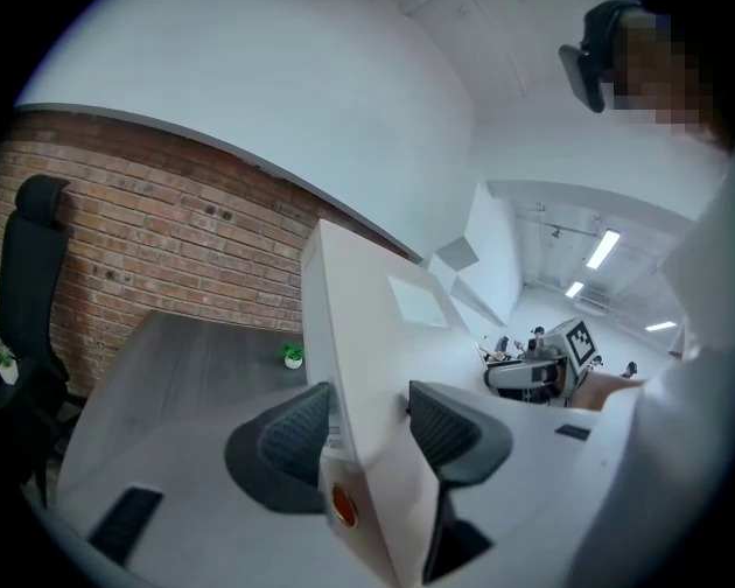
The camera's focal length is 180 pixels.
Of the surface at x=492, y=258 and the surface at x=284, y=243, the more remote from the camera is the surface at x=492, y=258.
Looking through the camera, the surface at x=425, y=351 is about 0.128 meters away.
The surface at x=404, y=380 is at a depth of 0.107 meters.
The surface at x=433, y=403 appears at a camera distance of 0.071 meters.
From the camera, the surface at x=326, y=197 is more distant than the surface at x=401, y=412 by 0.595 meters.
